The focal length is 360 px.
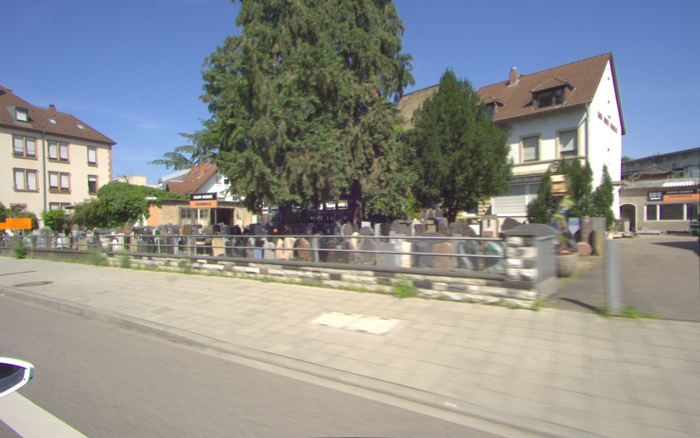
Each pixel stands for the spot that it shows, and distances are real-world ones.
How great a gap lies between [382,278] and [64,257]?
13821 millimetres

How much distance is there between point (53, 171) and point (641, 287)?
51799 millimetres

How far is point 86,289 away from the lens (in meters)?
8.12

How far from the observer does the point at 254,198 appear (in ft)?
39.9

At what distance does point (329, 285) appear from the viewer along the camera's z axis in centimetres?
735

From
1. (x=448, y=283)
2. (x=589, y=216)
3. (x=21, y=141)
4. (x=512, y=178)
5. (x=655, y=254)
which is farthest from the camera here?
(x=21, y=141)

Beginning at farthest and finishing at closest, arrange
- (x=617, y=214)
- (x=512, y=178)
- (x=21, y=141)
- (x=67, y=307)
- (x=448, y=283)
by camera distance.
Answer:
(x=21, y=141)
(x=617, y=214)
(x=512, y=178)
(x=67, y=307)
(x=448, y=283)

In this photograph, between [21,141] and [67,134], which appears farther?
[67,134]

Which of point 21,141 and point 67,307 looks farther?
point 21,141

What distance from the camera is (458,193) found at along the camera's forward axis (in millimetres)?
17395

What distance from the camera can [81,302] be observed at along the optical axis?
6.87 metres

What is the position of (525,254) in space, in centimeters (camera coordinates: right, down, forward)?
(396, 63, 807)

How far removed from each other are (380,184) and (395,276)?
10.2 metres

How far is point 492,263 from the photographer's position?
5.68 m

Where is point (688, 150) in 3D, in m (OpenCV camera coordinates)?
(30.88, -6.56, 32.73)

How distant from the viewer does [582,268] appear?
30.2 ft

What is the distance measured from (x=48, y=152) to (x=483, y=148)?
45697 mm

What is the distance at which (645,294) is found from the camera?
617 cm

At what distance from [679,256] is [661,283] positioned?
6024mm

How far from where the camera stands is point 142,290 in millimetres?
7878

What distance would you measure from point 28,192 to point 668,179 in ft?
207

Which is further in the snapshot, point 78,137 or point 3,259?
point 78,137

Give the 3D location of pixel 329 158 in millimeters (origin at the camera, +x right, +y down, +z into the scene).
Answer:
(-865, -2668, 14841)
